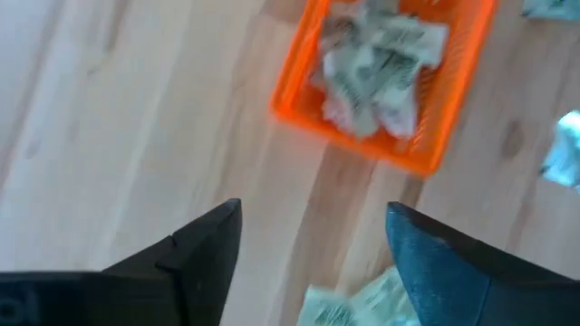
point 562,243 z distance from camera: 26 cm.
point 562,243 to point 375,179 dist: 18 cm.
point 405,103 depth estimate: 21 cm.
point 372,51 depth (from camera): 22 cm.
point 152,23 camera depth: 22 cm.
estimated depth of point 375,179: 24 cm.
